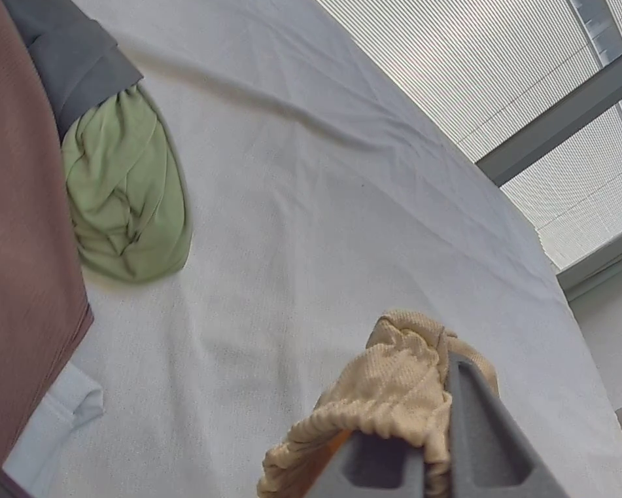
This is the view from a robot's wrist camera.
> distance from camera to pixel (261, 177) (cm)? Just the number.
37.3
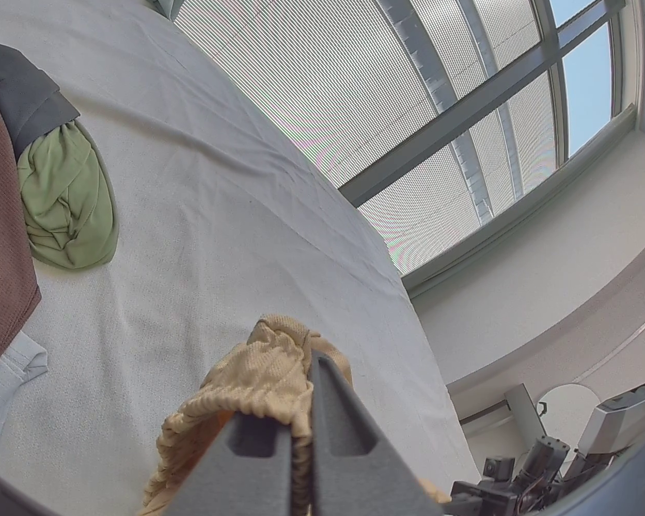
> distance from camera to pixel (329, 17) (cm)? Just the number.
81.1
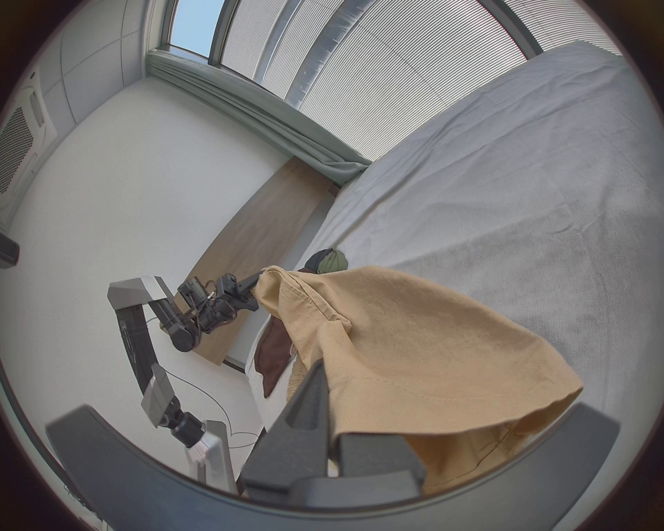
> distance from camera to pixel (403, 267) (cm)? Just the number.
32.2
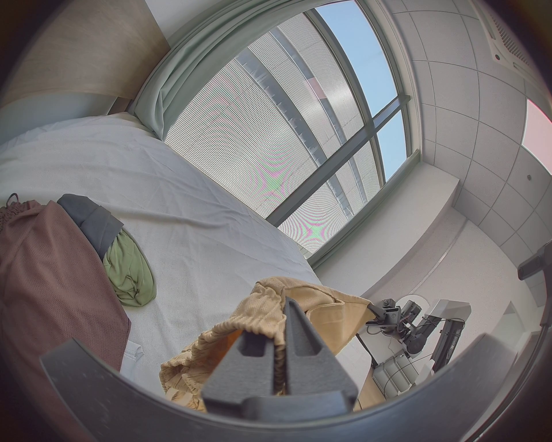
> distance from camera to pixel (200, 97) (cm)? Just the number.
73.7
